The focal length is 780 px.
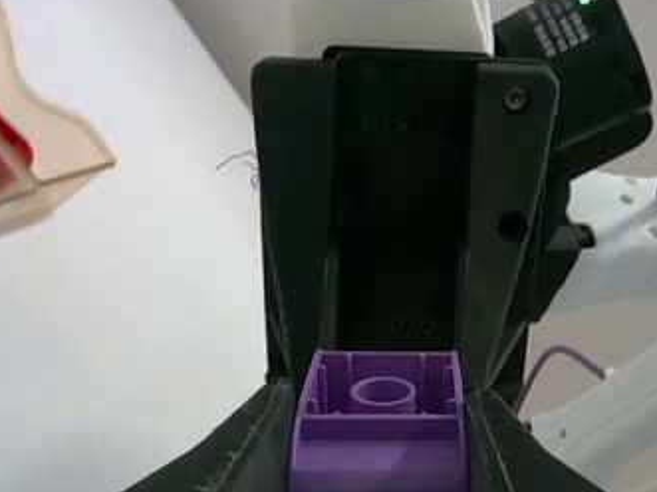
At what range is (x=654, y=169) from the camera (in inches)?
31.51

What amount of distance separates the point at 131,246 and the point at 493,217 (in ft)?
1.499

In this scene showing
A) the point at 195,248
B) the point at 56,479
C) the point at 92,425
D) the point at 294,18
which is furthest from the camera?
the point at 195,248

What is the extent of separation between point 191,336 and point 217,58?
0.447 metres

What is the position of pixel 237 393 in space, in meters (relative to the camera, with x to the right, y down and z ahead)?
(-0.071, 0.117, 0.616)

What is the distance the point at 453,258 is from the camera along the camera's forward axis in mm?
234

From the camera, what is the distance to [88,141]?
557mm

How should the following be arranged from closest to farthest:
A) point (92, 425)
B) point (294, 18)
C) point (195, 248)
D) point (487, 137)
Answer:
point (487, 137), point (294, 18), point (92, 425), point (195, 248)

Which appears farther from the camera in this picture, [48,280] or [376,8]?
[48,280]

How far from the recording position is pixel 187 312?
0.627m

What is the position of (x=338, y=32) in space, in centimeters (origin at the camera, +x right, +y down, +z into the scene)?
(0.3, -6.0, 22.8)

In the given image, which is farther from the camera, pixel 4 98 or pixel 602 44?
pixel 4 98

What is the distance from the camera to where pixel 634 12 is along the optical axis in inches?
30.52

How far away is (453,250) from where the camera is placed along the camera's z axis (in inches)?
9.18

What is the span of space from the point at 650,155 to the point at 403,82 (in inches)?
26.14

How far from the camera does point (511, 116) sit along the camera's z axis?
20.5 cm

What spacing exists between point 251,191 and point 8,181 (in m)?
0.299

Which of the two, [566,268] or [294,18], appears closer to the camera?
[294,18]

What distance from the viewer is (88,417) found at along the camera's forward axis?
0.495 m

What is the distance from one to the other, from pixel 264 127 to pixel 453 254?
6.7 cm

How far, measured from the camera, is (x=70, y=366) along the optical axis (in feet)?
1.668

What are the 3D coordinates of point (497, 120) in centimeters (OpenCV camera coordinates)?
(4.5, -3.3, 20.5)

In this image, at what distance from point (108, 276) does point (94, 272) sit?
0.44 inches
